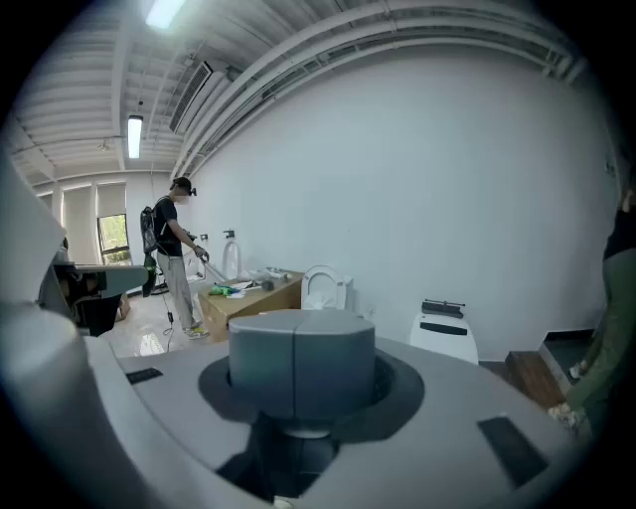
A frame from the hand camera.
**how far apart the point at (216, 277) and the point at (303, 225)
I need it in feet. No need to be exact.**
5 ft

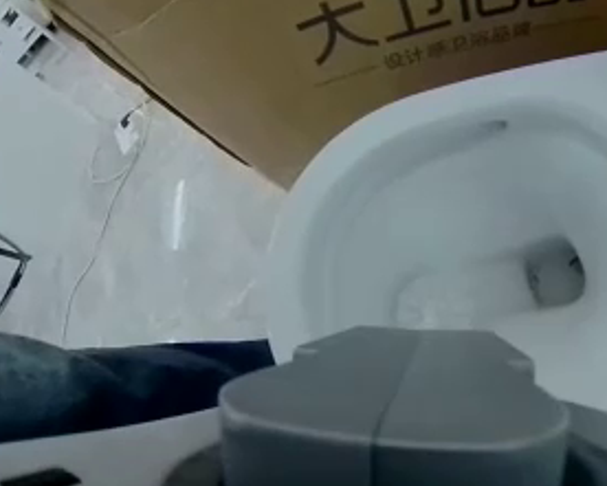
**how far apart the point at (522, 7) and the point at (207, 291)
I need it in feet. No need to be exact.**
3 ft

